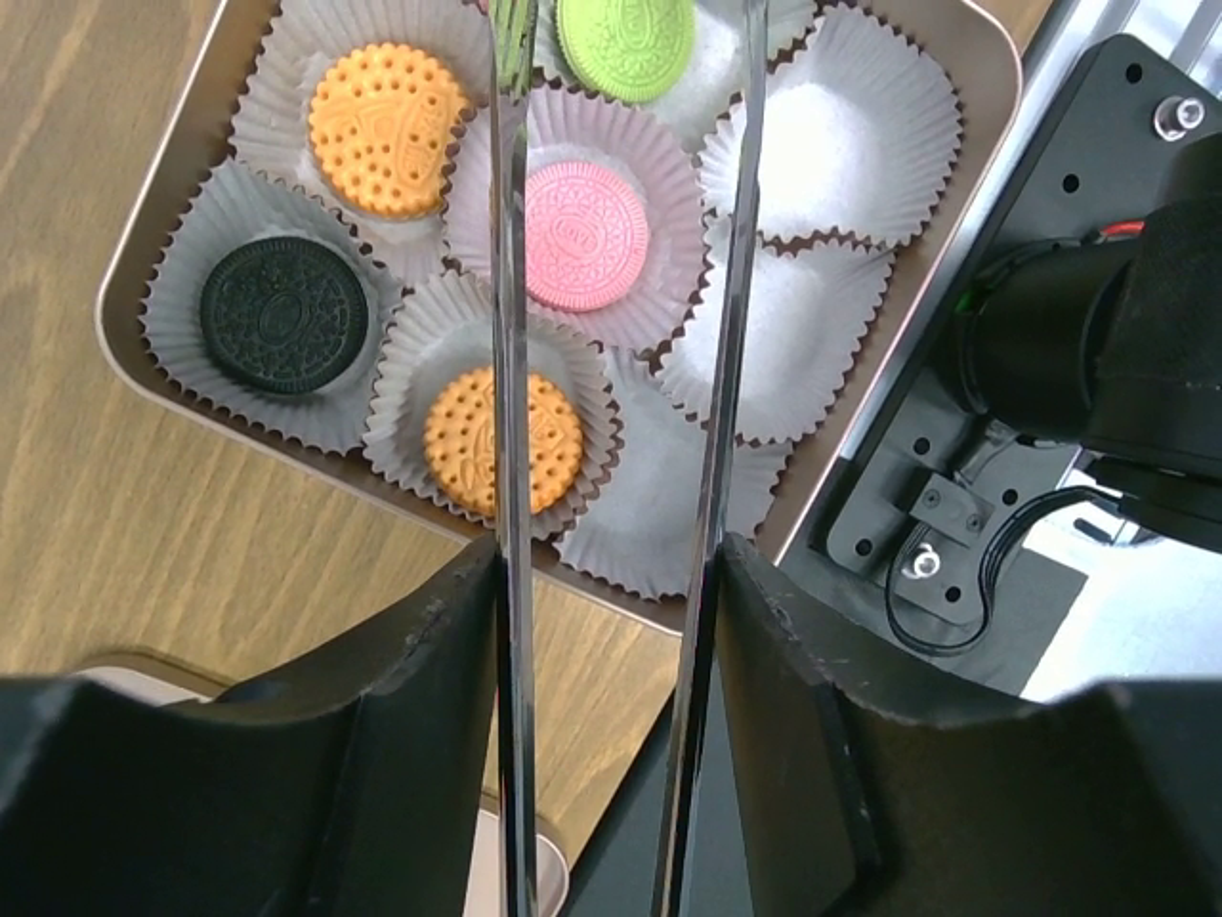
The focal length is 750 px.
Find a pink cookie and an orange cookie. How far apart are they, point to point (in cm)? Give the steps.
Pink cookie: pixel (587, 230), depth ≈ 22.9 cm
Orange cookie: pixel (388, 104), depth ≈ 21.4 cm
Gap in the image plane ≈ 6.5 cm
Depth gap = 22.9 - 21.4 = 1.5 cm
Straight-line distance = sqrt(gap in the image plane^2 + depth gap^2) = sqrt(6.5^2 + 1.5^2) = 6.7 cm
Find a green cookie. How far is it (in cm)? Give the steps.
Pixel: (625, 46)
Edge pixels: (564, 51), (690, 51)
Span in the image = 690 - 564 = 126 px
Actual span ≈ 3.7 cm
Distance from the camera = focal length * actual span / span in the image = 750 * 3.7 / 126 = 22.0 cm
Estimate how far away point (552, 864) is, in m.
0.272
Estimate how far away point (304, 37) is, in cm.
20.6
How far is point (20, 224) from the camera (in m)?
0.221
